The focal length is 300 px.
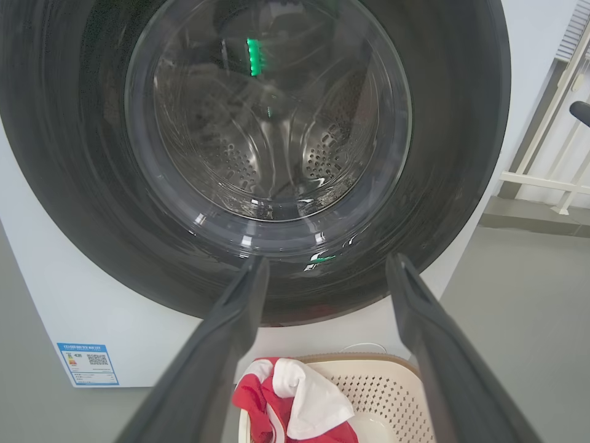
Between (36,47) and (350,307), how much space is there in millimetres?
418

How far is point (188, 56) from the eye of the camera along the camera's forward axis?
12.37 inches

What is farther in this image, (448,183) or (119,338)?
(119,338)

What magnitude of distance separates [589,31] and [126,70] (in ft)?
4.773

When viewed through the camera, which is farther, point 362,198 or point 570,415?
point 570,415

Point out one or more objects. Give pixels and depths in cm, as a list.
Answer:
- washing machine door (268, 116): 36.9 cm

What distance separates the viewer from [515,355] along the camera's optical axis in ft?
2.245

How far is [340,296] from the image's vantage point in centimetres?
40.0

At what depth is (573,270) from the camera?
3.403ft

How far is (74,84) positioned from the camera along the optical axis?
0.910 ft

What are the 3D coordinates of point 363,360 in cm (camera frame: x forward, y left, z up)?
(48.3, -11.2, -22.6)

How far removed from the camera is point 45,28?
24.5 centimetres

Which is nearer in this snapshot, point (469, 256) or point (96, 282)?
point (96, 282)

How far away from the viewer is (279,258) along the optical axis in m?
0.414

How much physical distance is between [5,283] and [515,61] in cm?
106.2

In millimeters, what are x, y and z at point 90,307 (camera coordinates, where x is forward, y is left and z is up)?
(448, 288, -121)

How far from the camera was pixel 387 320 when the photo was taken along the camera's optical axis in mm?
493

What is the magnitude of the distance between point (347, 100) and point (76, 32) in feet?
0.855
